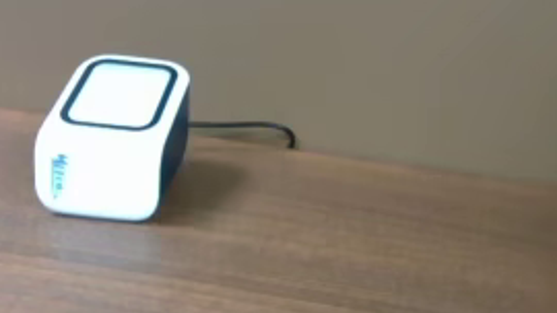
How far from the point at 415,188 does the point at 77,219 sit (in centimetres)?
27.4

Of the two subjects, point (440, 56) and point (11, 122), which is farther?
point (11, 122)

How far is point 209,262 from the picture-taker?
46.4 cm

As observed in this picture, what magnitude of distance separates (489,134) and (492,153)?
0.062 feet

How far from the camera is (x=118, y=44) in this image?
65.0 centimetres

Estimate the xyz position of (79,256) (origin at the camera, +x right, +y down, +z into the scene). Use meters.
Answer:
(-0.129, 0.067, 0.468)

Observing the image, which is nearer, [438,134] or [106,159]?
[106,159]

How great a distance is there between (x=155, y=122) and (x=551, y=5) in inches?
13.22

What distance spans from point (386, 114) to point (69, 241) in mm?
292

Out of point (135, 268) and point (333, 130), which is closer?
point (135, 268)

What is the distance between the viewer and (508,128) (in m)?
0.59

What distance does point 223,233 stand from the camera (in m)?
0.50

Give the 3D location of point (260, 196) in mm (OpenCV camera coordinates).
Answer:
(-12, 33, 557)

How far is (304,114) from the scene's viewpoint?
636 millimetres

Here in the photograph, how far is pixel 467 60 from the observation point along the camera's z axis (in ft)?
1.89

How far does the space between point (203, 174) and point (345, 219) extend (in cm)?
13.5

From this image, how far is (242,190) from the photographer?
1.862 ft

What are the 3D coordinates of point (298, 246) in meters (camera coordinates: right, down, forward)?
(0.016, 0.065, 0.487)

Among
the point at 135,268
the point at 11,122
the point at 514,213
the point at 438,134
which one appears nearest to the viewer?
the point at 135,268

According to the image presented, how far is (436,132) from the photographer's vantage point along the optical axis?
61.1cm

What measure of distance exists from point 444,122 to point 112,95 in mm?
286

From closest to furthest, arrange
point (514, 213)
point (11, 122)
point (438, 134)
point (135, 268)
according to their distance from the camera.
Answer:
1. point (135, 268)
2. point (514, 213)
3. point (438, 134)
4. point (11, 122)

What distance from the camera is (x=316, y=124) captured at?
63.7 centimetres
